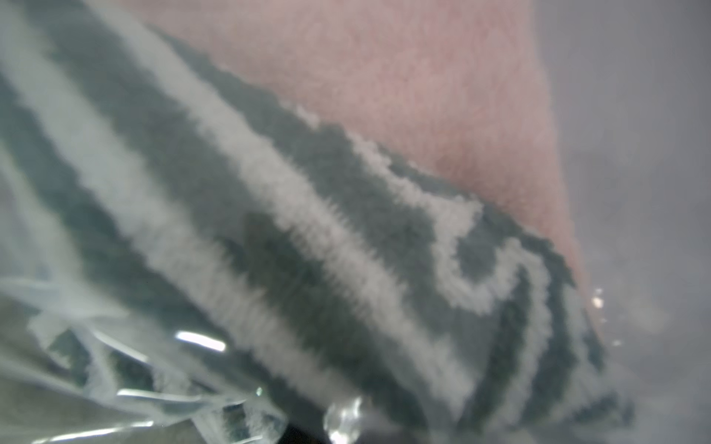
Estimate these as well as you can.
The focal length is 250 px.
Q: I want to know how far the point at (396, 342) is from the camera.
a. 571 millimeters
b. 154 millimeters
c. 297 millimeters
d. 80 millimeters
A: d.
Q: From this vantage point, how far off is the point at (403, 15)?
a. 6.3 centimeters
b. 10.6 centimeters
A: a.
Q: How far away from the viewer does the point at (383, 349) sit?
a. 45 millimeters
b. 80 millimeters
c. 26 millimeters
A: b.
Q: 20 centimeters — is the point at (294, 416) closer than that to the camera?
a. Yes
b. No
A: a.
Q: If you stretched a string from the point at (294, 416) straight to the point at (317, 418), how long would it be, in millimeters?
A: 8 millimeters
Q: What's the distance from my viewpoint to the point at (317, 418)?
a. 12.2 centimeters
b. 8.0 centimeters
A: b.
